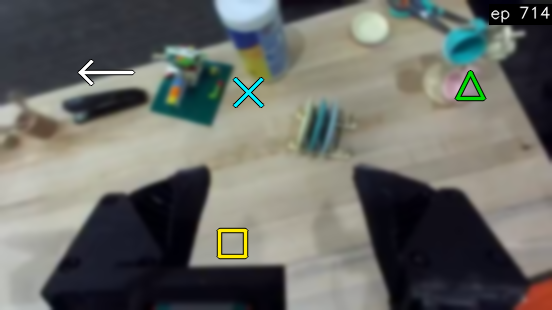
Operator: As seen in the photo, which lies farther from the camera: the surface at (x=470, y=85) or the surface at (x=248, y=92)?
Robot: surface at (x=248, y=92)
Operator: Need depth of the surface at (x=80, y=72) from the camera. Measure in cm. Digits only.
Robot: 189.1
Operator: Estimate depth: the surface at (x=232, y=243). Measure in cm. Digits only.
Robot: 63.3
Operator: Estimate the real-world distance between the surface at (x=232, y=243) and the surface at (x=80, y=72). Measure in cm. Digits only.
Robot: 179.8
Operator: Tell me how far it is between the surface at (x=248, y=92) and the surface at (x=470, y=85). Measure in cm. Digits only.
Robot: 44.6
